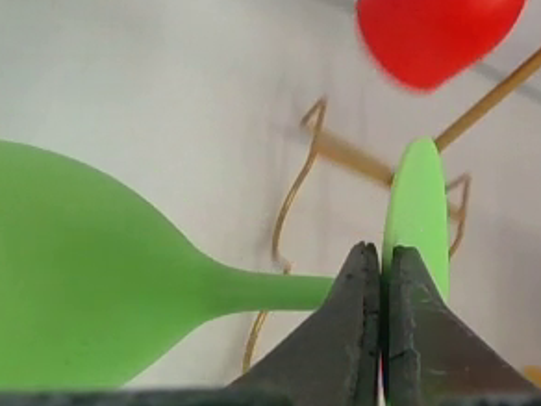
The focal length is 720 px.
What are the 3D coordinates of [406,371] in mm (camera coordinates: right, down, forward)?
(16, 20, 84)

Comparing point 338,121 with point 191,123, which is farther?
point 338,121

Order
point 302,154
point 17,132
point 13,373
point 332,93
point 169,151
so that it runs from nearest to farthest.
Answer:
point 13,373 → point 17,132 → point 169,151 → point 302,154 → point 332,93

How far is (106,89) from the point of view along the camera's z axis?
564mm

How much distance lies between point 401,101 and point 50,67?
1.080ft

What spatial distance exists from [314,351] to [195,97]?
1.708 feet

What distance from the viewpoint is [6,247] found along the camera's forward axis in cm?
17.9

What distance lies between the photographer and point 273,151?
0.61 m

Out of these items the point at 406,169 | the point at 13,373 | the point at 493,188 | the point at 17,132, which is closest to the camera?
the point at 406,169

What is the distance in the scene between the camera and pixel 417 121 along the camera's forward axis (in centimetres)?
71.0

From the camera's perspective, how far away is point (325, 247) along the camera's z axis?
59.3 cm

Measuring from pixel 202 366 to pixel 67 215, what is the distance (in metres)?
0.34

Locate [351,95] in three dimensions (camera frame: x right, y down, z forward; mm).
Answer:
(77, -103, 683)

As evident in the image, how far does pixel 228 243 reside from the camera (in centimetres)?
55.4

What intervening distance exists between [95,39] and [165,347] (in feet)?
1.45

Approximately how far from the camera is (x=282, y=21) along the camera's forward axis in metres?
0.68

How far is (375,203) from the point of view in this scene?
638 millimetres

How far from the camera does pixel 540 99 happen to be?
0.83 m

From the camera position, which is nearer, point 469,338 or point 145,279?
point 469,338

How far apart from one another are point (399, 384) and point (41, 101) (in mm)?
495

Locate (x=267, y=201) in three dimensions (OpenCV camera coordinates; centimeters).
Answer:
(-0.1, -0.2, 58.7)

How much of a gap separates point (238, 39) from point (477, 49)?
279 mm
